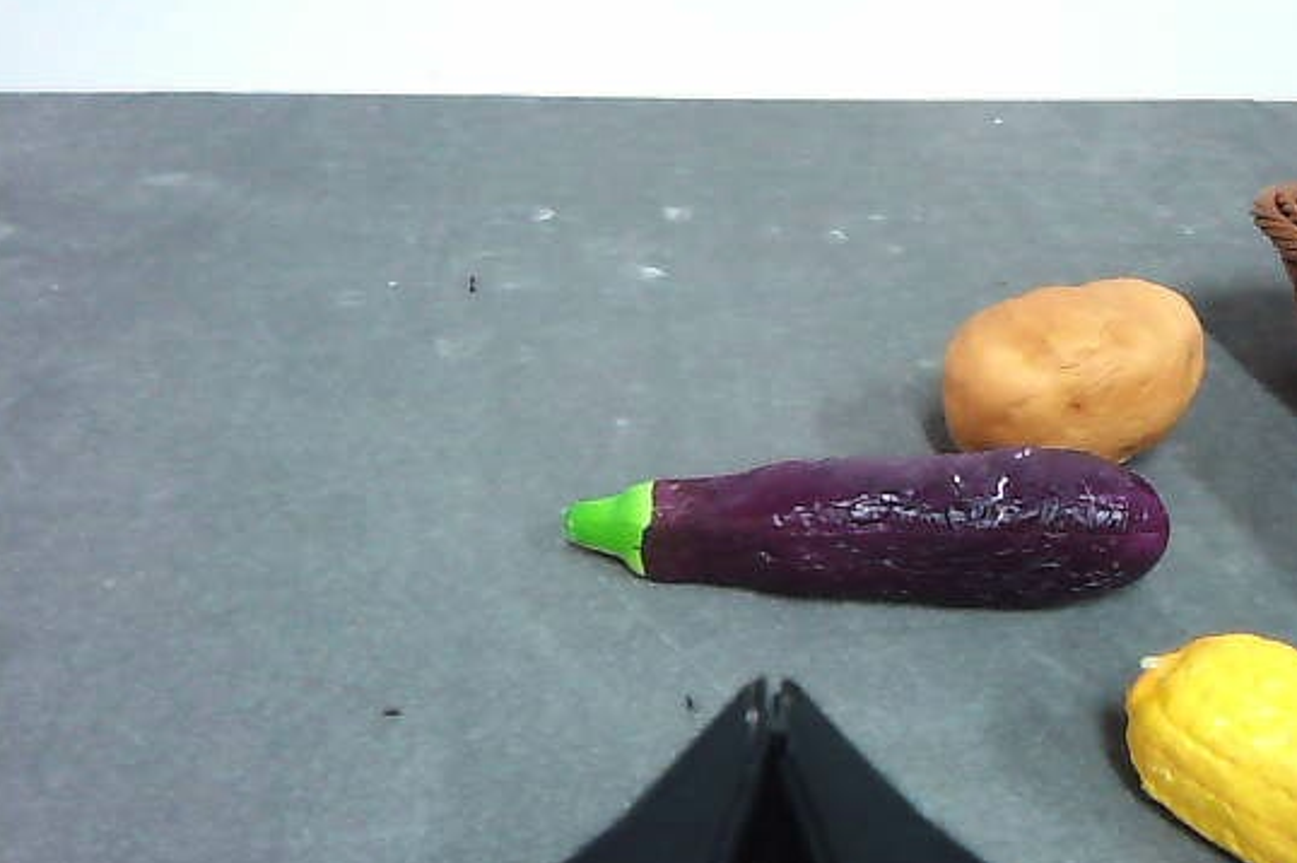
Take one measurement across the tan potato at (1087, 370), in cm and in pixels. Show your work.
Actual size ≈ 8.7 cm
Opposite edges: (943, 370), (1206, 370)
Apparent size = 1206 - 943 = 263 px
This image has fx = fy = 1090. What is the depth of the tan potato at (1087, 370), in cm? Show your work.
Distance from the camera = focal length × actual size / apparent size = 1090 × 8.7 / 263 = 36.1 cm
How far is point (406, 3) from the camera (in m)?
0.654
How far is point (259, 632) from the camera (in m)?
0.289
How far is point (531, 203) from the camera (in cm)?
54.7
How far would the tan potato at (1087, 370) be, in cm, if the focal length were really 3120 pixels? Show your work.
Distance from the camera = focal length × actual size / apparent size = 3120 × 8.7 / 263 = 103.2 cm
